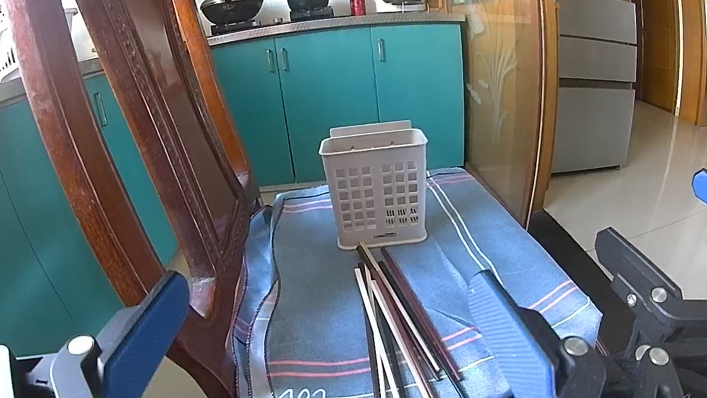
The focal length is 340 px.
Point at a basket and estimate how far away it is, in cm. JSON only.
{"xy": [374, 167], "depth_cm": 45.0}
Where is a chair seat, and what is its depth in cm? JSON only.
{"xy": [300, 336], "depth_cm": 34.8}
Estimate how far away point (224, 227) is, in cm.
39.6
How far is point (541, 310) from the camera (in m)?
0.31
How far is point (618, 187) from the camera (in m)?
1.29
